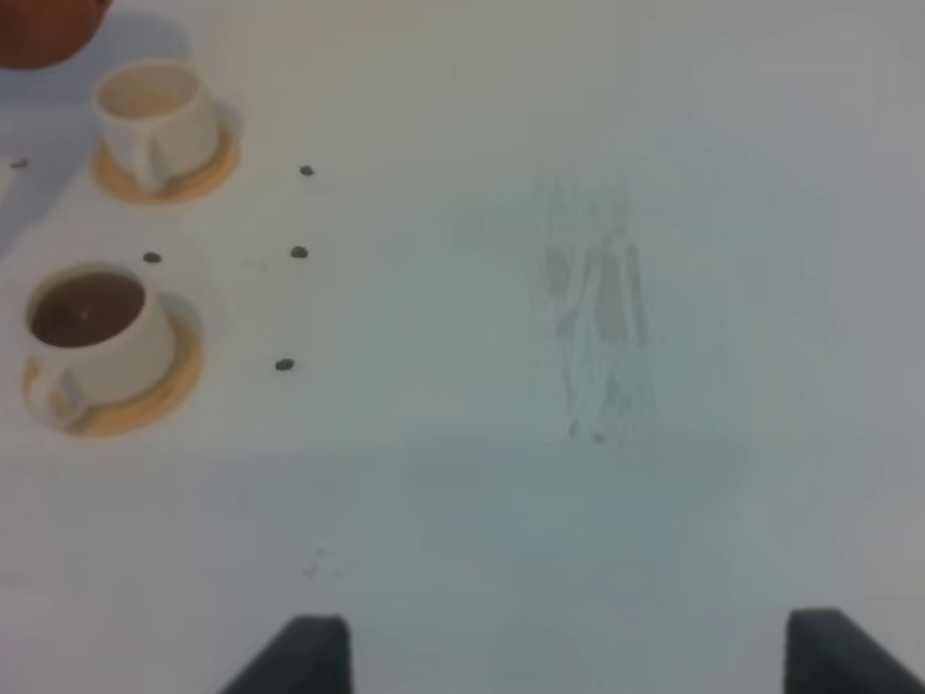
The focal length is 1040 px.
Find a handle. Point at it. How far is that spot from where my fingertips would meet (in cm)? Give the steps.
Where the fingertips would meet: at (566, 662), depth: about 12.0 cm
Handle: at (56, 401), depth: about 41.8 cm
Forward = object depth - fingertip depth = 41.8 - 12.0 = 29.8 cm
Right of the fingertips: about -19.2 cm
Down from the fingertips: about -2.8 cm
Straight-line distance = sqrt(forward^2 + right^2 + down^2) = sqrt(29.8^2 + (-19.2)^2 + (-2.8)^2) = 35.6 cm
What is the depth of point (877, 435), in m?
0.435
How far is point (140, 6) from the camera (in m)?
0.646
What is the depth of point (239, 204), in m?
0.529
